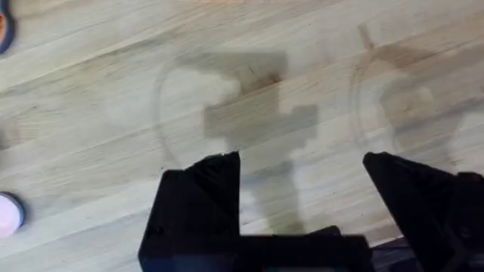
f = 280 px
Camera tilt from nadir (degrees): 10
